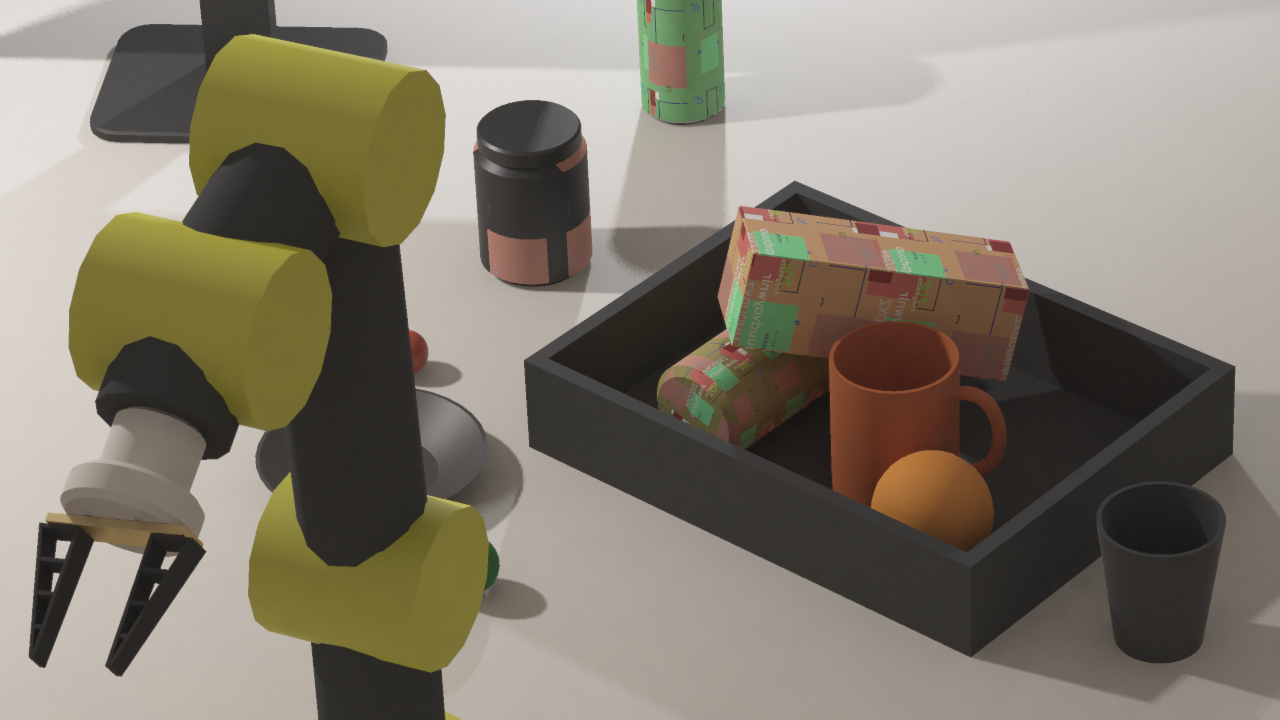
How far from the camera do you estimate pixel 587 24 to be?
4165mm

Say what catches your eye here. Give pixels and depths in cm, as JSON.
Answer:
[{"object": "box", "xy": [868, 281], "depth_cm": 357.8}, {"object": "jar", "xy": [532, 193], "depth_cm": 379.4}]

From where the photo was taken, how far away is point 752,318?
3.58m

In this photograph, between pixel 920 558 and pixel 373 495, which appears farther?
pixel 920 558

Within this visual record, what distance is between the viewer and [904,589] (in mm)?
3465

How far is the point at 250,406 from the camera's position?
293.1 centimetres

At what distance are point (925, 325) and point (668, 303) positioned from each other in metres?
0.23

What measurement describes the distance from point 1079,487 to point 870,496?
0.534 ft

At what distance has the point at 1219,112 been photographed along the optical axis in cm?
401.4

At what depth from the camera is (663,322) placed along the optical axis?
372.8cm

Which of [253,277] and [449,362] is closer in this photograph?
[253,277]

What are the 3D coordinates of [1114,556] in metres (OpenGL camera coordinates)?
(0.313, -0.130, -3.393)

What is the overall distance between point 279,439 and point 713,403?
0.32 m

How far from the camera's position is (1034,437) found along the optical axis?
3.65 metres

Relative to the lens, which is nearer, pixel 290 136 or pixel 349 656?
pixel 290 136

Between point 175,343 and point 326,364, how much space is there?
17.7cm

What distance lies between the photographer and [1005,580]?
345.0cm

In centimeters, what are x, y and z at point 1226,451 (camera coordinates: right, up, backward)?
(41.4, -6.5, -362.5)
